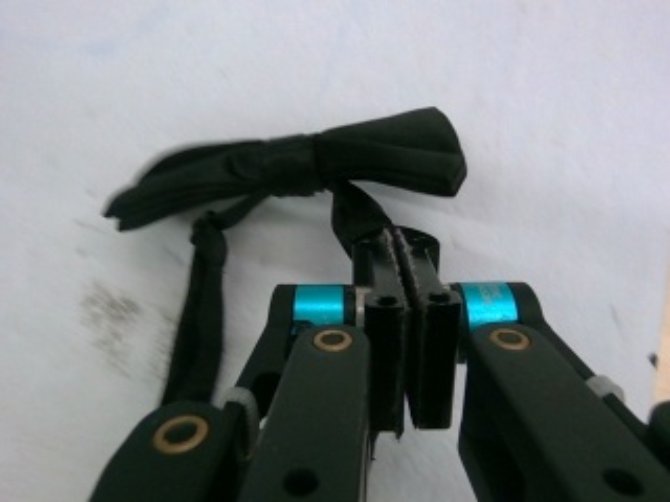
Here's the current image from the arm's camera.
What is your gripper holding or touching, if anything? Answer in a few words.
A black fabric strap
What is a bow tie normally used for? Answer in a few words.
Worn around the neck as formal wear
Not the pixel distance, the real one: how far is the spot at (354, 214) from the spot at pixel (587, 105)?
Estimated: 3.8 inches.
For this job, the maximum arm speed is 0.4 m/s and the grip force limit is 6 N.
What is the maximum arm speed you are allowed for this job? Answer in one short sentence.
The maximum arm speed is 0.4 m/s.
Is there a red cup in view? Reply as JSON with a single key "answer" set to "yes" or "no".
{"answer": "no"}
